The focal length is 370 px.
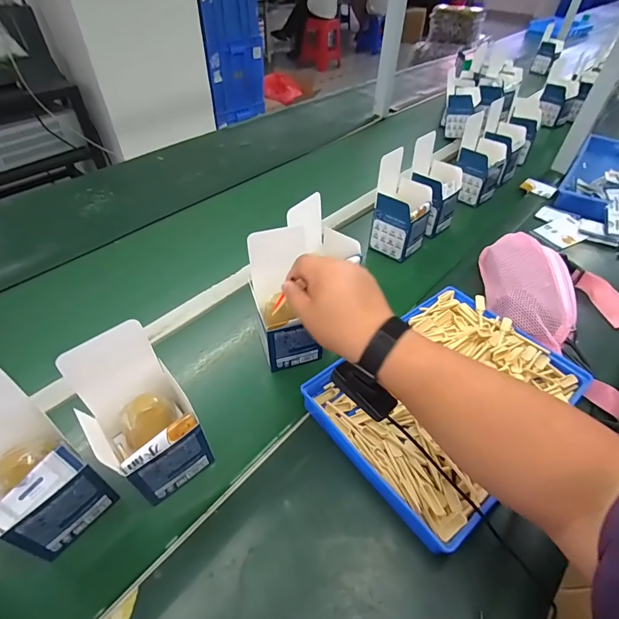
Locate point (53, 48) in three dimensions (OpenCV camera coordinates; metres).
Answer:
(-1.222, -1.247, 1.768)

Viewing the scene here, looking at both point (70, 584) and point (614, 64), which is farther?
point (614, 64)

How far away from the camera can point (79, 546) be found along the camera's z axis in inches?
15.42

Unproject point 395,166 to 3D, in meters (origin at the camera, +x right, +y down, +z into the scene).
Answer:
(0.163, -0.273, 0.704)

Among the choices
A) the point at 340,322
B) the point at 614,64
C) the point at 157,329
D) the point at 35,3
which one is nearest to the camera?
the point at 340,322

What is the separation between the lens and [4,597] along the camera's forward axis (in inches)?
14.64

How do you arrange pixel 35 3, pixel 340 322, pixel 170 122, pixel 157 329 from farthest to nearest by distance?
1. pixel 170 122
2. pixel 35 3
3. pixel 157 329
4. pixel 340 322

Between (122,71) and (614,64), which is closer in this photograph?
(614,64)

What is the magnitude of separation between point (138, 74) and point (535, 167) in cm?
194.3

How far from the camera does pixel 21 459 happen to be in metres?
0.357

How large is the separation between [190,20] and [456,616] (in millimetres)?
2511

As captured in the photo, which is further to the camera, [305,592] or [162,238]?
[162,238]

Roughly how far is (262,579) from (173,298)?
612 mm

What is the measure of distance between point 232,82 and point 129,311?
2.093 metres

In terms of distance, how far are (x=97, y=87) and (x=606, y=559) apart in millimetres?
2357

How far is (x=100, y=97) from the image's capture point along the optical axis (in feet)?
6.074

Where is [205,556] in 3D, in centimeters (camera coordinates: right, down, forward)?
(-10.5, 25.1, 37.6)

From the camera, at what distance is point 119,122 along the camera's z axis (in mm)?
1954

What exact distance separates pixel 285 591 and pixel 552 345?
0.459 meters

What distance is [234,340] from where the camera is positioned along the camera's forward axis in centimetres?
59.1

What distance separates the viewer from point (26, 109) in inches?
65.65

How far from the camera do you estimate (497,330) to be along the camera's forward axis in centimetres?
54.0

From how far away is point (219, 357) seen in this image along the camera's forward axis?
0.569 meters
